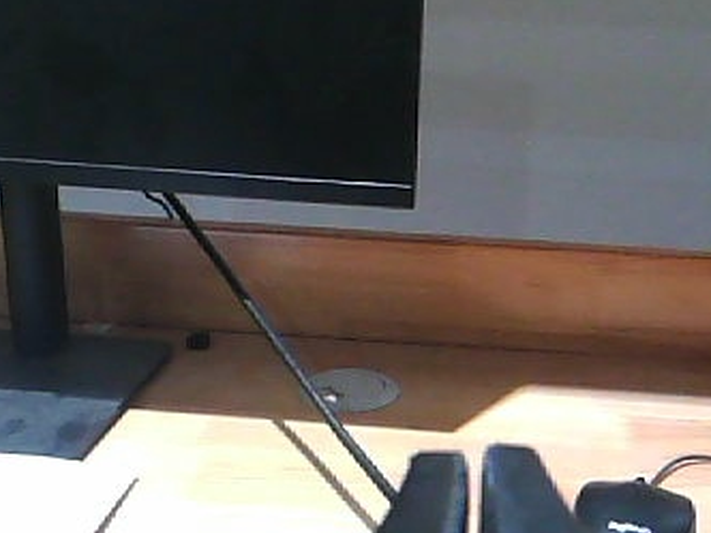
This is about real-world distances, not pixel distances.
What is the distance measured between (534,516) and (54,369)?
2.143ft

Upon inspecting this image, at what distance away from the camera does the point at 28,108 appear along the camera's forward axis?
2.015 feet

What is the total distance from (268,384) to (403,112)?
0.225 m

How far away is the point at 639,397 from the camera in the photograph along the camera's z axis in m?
0.698

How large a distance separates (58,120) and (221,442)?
20.4 cm

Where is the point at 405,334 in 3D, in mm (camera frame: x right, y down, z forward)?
(37, 52, 792)

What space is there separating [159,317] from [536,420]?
0.302 metres

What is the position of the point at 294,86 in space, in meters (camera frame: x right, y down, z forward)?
(-0.033, -0.097, 0.577)

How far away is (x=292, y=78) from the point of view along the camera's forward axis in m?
0.576

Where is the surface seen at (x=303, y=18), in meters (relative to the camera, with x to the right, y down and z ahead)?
(-0.027, -0.131, 0.565)

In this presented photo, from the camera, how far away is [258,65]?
1.897 ft

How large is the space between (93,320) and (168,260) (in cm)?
7.5

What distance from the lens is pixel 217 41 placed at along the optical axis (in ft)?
1.901

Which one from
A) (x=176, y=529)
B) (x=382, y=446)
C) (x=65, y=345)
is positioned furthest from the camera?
(x=65, y=345)

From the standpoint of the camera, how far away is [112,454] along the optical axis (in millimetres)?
615

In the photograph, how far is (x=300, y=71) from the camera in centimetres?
57.4

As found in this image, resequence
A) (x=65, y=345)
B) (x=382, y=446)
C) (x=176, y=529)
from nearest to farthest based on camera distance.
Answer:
(x=176, y=529) → (x=382, y=446) → (x=65, y=345)

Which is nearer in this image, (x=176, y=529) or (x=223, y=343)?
(x=176, y=529)

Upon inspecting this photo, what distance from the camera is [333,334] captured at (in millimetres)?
799

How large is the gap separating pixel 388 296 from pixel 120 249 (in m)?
0.196

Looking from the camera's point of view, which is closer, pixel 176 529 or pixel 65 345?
pixel 176 529

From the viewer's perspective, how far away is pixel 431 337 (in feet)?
2.589
